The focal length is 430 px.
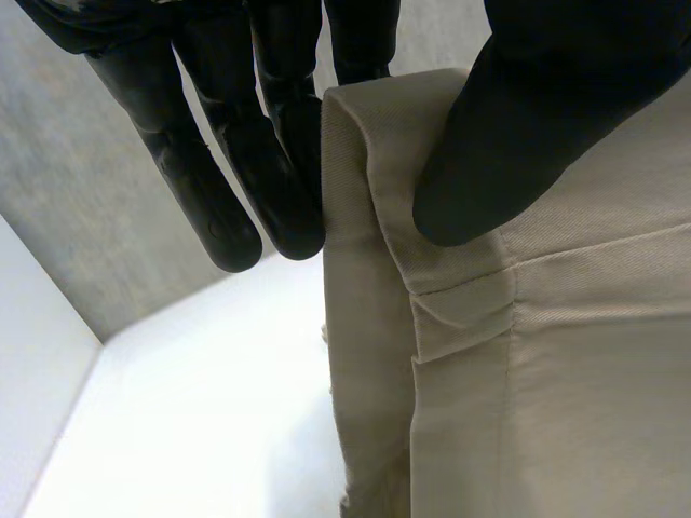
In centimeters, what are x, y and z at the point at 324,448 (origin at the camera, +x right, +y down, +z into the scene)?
(-1.7, 14.5, 33.0)

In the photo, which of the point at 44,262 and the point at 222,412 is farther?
the point at 44,262

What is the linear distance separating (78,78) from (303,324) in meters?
0.52

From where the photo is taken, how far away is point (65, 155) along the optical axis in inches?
26.05

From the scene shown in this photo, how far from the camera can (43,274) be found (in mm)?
686

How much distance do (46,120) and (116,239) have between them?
0.20 m

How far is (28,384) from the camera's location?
52.2 cm

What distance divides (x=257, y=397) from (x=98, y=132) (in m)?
0.52

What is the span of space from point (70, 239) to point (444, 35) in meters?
0.75

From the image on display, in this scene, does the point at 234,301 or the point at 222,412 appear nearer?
the point at 222,412

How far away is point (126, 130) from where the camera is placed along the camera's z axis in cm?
67.6

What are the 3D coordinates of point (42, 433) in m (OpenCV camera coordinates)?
(-0.360, 0.203, 0.498)

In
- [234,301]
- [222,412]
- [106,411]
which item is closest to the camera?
[222,412]

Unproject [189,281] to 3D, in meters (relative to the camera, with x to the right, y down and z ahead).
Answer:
(-0.286, 0.034, 0.772)

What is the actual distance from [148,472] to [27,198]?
51.5 centimetres

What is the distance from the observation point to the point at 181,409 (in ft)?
1.49

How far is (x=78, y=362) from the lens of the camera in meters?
0.65

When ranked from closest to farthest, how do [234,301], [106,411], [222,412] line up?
[222,412]
[106,411]
[234,301]

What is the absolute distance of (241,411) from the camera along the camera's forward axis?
0.41 meters

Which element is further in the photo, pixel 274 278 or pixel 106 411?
pixel 274 278

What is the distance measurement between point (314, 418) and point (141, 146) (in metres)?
0.55

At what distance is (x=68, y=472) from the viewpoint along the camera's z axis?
0.44m

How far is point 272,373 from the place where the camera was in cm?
44.7
